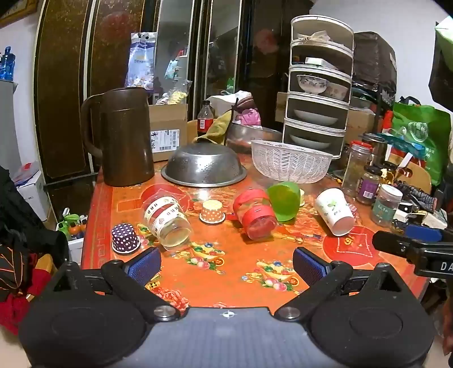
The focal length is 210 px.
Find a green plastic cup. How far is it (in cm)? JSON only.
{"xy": [284, 199], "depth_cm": 39.1}
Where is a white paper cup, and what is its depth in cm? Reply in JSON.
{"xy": [335, 211], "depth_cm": 35.2}
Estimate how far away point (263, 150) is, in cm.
51.6
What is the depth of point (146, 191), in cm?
49.4
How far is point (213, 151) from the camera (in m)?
0.581
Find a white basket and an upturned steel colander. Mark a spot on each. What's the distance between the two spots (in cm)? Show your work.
White basket: pixel (290, 164), depth ≈ 50.5 cm
Upturned steel colander: pixel (203, 166), depth ≈ 54.1 cm
Difference in the image plane ≈ 21.9 cm
Depth difference = 54.1 - 50.5 = 3.6 cm
Distance = √(difference in the image plane² + depth difference²) = √(21.9² + 3.6²) = 22.2 cm
